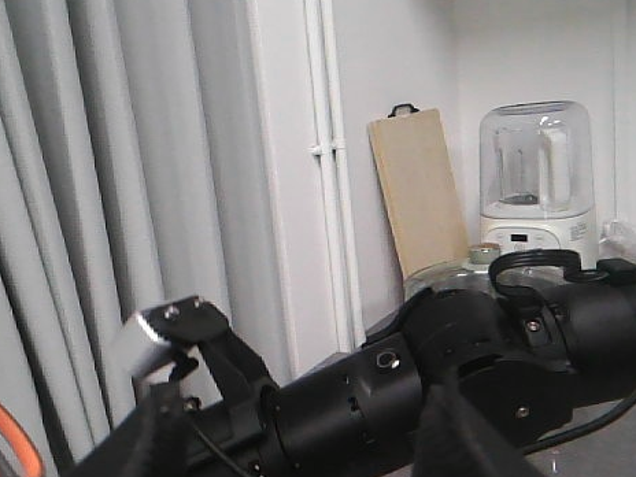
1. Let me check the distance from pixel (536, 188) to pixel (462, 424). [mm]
Straight line: 1328 mm.
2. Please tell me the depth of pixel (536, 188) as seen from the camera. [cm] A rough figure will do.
About 135 cm.
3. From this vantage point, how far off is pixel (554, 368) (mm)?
Approximately 282 mm.
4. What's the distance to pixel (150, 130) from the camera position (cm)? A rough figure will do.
Its depth is about 87 cm.
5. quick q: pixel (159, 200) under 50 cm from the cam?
No.
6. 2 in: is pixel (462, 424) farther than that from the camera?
Yes.
